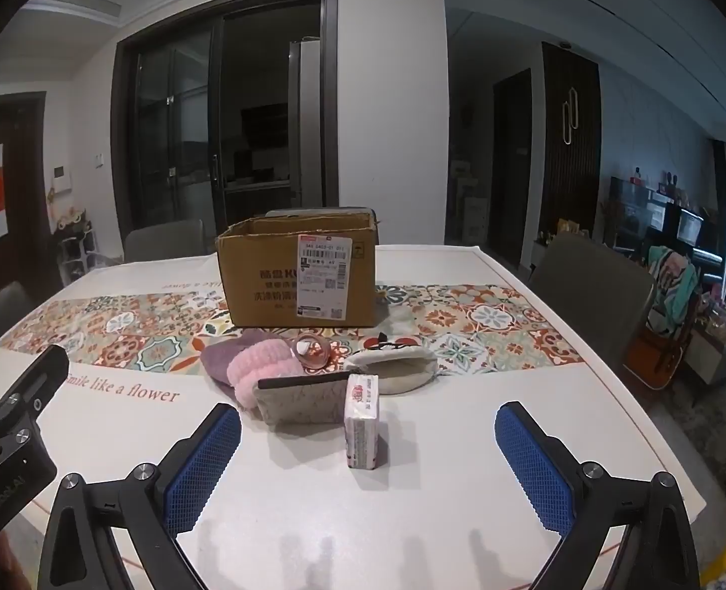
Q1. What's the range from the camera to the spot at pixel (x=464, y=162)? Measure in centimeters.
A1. Around 371.7 cm

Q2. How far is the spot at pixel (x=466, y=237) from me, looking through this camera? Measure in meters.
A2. Around 3.655 m

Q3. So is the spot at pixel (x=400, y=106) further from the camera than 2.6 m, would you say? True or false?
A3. False

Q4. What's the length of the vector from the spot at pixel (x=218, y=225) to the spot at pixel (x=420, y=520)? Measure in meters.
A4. Around 1.944 m

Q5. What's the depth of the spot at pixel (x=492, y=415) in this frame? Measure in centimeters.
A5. Around 29.8 cm

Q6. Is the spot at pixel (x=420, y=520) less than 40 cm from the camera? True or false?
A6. True

